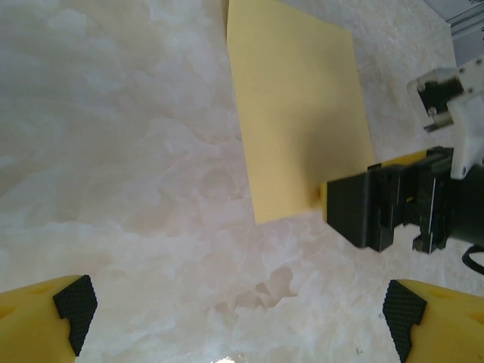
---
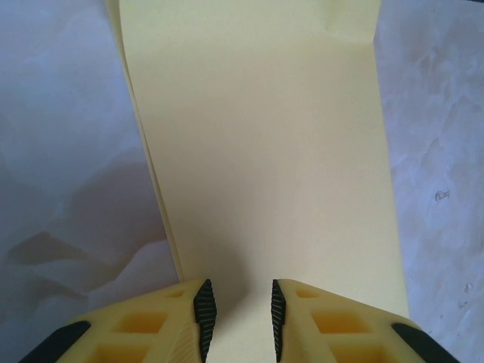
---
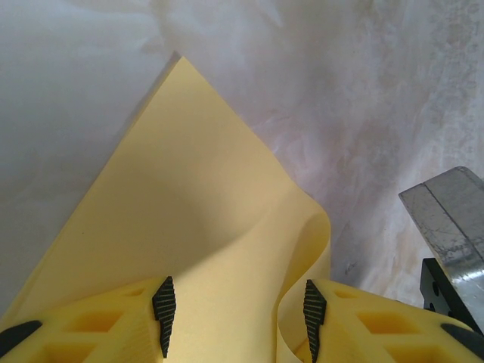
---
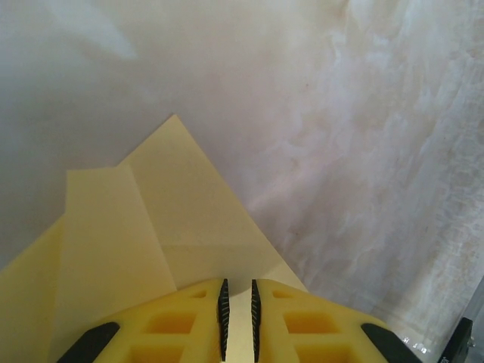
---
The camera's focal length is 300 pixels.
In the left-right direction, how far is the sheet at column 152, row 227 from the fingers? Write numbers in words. Left: twenty-two millimetres.
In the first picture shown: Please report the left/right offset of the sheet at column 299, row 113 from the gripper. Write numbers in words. Right: fifty-six millimetres.
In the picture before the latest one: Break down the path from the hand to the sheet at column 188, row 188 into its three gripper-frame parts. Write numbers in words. Left: seventeen millimetres, up: twenty-seven millimetres, forward: nineteen millimetres.
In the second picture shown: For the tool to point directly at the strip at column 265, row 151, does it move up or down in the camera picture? Up.
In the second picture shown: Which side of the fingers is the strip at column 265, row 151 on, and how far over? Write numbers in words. Right: nine millimetres.
